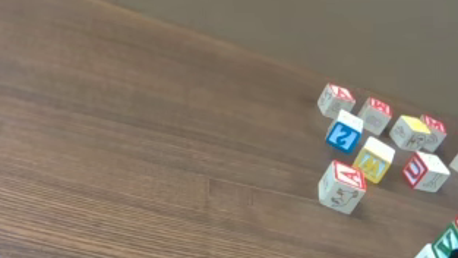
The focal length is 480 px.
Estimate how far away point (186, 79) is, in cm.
50.5
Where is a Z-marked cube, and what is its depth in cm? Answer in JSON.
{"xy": [341, 186], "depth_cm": 40.7}
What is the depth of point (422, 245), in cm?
41.9
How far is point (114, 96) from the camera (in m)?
0.431
